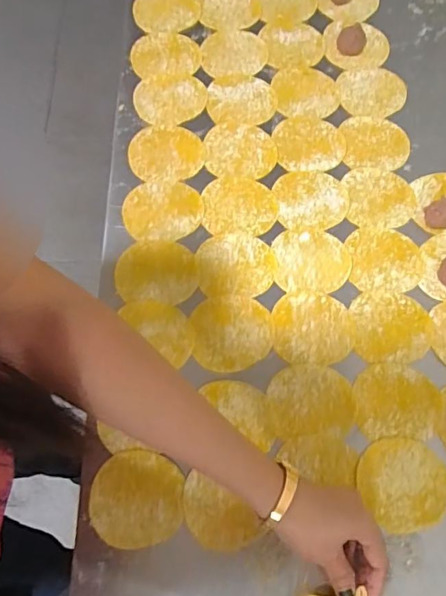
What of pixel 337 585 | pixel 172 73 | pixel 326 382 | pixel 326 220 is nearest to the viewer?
pixel 337 585

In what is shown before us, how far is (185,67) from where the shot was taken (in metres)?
0.640

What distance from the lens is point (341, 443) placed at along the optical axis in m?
0.477

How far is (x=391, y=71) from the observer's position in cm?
62.1

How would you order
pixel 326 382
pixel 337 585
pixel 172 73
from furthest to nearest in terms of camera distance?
pixel 172 73, pixel 326 382, pixel 337 585

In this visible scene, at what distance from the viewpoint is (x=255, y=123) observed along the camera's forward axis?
23.63 inches

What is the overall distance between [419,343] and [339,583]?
0.767 feet

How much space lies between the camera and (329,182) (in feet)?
1.883

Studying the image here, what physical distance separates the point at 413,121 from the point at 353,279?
23.8 cm

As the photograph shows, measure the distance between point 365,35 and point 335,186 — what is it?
23.6 cm

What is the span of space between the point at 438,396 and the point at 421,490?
0.090 metres

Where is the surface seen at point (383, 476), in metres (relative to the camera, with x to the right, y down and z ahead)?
(0.151, 0.165, 0.463)

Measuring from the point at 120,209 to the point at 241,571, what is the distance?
382 mm

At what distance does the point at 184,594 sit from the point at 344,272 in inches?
13.28

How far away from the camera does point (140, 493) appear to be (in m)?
0.472

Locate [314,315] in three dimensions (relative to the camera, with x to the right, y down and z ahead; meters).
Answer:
(0.097, 0.018, 0.521)

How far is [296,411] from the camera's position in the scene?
0.489m

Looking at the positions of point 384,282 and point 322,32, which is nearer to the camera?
point 384,282

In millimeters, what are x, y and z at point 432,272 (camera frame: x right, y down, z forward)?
(228, -28, 526)

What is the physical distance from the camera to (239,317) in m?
0.524

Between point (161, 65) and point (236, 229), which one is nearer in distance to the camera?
point (236, 229)

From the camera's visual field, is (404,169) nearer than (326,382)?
No

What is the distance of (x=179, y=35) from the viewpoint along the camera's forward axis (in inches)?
25.74
